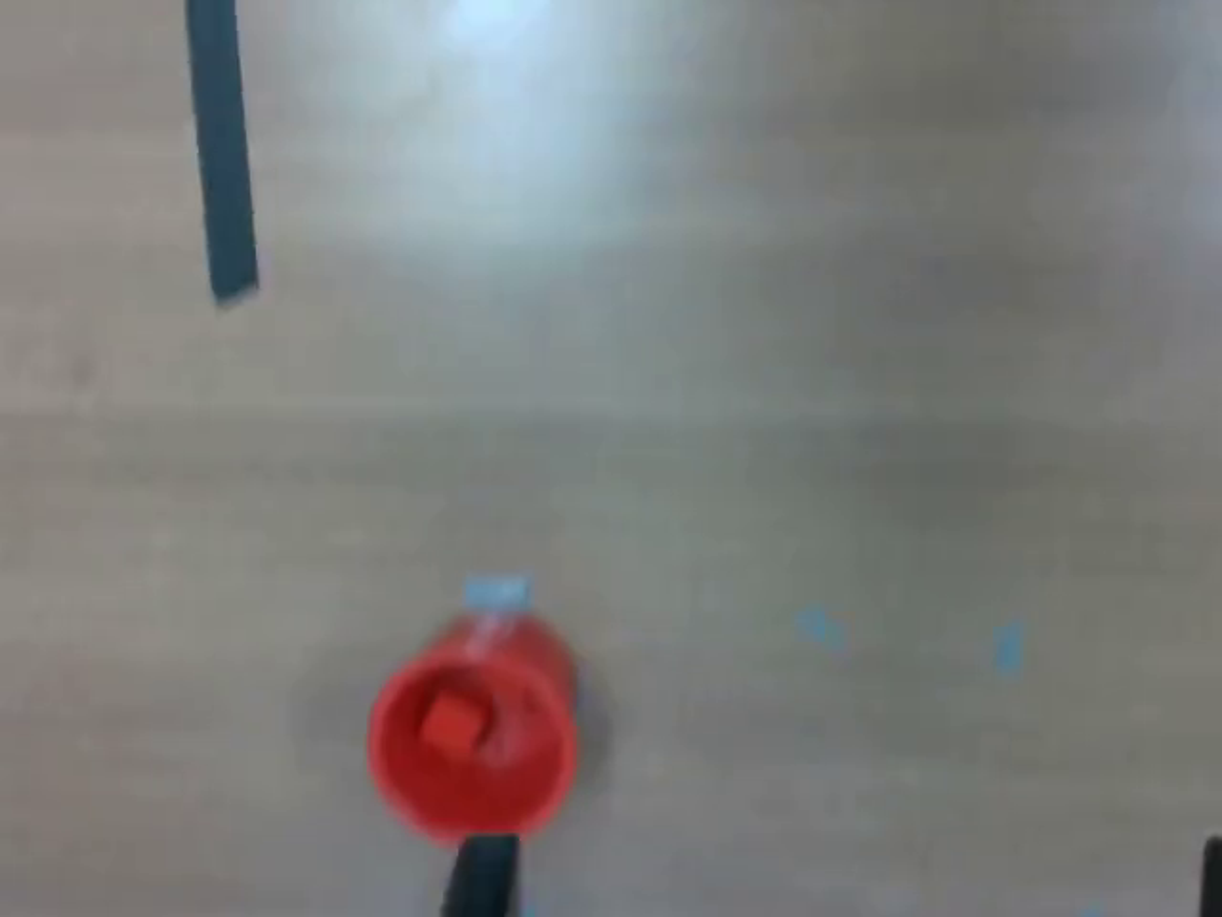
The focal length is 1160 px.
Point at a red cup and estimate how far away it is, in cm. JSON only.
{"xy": [472, 726], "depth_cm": 58.6}
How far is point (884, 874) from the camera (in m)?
0.61
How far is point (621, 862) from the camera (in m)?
0.62
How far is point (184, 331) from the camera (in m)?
0.57
